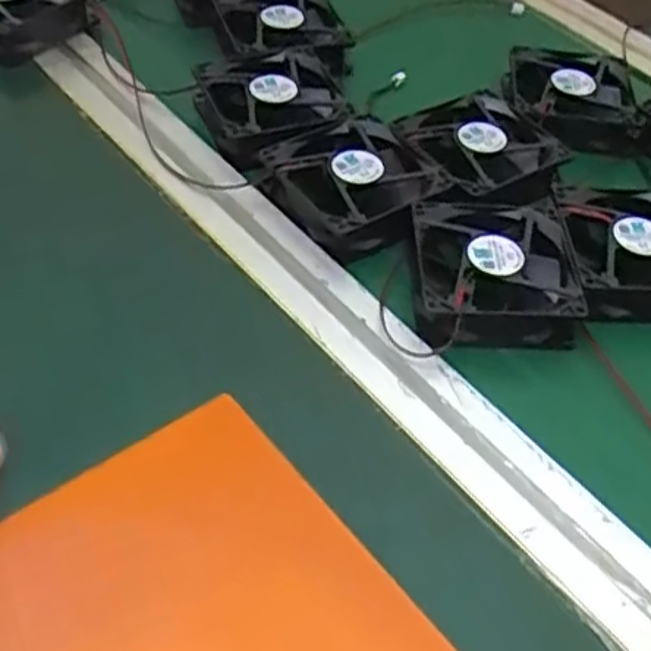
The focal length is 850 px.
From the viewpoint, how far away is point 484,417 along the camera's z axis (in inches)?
15.37

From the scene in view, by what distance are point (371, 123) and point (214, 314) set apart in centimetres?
17.8

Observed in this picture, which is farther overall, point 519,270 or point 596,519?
point 519,270

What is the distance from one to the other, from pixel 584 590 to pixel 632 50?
435 millimetres

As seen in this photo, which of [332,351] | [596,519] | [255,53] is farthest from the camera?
[255,53]

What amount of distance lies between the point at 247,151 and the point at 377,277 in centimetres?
10.8

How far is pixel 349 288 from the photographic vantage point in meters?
0.434

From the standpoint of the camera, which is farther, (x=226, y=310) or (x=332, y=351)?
(x=226, y=310)

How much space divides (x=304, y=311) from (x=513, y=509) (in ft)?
0.464

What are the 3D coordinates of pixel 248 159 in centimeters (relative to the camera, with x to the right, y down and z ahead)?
(-4.4, -9.5, 49.0)

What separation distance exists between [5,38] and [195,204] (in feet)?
0.596

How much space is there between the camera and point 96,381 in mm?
646

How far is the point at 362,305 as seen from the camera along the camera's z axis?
1.398 ft

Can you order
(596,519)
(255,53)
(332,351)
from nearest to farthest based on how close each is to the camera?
(596,519)
(332,351)
(255,53)

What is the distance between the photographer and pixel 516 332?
1.355ft

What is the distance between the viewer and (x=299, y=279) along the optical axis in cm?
43.8

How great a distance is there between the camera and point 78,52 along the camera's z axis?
56.4cm

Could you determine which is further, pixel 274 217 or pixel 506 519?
pixel 274 217

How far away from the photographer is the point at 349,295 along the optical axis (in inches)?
16.91

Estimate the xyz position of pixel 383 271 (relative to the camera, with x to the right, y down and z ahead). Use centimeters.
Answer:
(3.1, -2.9, 46.1)

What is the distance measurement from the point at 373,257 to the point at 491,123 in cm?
11.8

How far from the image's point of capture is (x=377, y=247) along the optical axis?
459mm

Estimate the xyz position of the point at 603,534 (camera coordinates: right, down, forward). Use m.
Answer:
(0.115, 0.087, 0.352)
